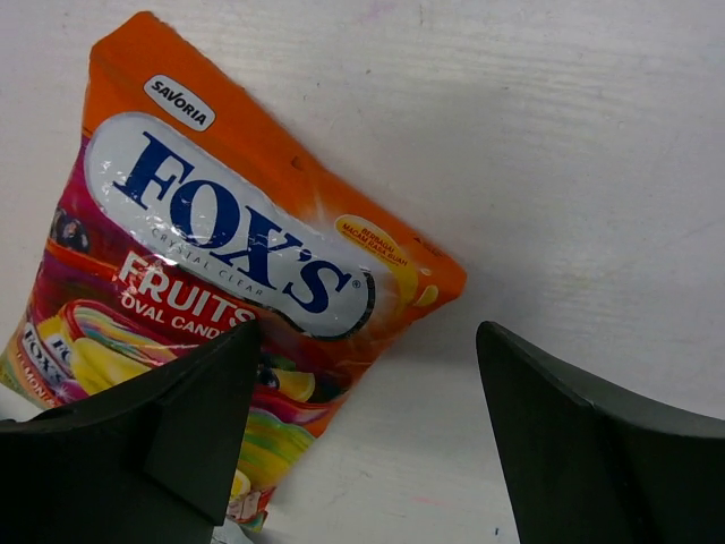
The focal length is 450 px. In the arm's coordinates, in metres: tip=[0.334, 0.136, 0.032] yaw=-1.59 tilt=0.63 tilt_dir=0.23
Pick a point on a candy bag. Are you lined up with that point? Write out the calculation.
Candy bag: at (197, 223)
Where the gripper would land, going straight down: (367, 332)
Gap right in the image ≈ -0.047 m
Gap up in the image ≈ 0.038 m
Image right, in the arm's axes = (cos(yaw), sin(yaw)) = (cos(-1.59), sin(-1.59)) = (-0.019, -1.000)
Image up, in the arm's axes = (-sin(yaw), cos(yaw)) = (1.000, -0.019)
Move = gap right × image right + gap up × image up = -0.047 × (-0.019, -1.000) + 0.038 × (1.000, -0.019) = (0.039, 0.046) m
New position = tip + move = (0.334, 0.136) + (0.039, 0.046) = (0.373, 0.182) m
Distance to move = √(0.039² + 0.046²) = 0.060 m
Lined up (within 0.02 m)? 0.060 ≥ 0.02, so no
